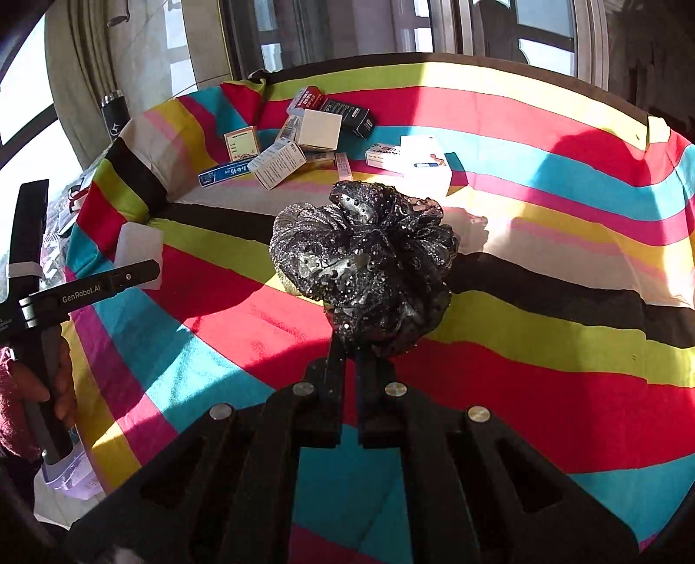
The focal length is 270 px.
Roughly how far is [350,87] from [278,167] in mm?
191

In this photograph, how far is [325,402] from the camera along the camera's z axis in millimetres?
75

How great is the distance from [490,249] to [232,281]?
0.739 feet

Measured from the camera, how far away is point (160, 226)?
1.052 feet

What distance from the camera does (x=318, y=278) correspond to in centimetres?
11.1

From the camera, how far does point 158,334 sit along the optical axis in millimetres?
180

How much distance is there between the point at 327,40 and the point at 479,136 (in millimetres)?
388

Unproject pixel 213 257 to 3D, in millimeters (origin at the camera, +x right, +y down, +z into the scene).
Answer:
(-140, -12, 246)

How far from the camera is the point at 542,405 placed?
0.360ft

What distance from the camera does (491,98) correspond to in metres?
0.275

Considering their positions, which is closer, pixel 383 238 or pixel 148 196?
pixel 383 238

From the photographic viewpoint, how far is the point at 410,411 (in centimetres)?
6.6

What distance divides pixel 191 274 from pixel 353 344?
0.672 feet

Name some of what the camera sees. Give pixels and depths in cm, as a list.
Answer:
- foam block (141, 247): 18.7 cm
- black glittery scrunchie (363, 265): 10.8 cm

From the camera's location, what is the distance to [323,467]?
0.109 metres

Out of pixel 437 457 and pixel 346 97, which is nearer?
pixel 437 457

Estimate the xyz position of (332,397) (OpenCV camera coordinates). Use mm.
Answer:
(-6, 40, 76)

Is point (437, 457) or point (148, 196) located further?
point (148, 196)
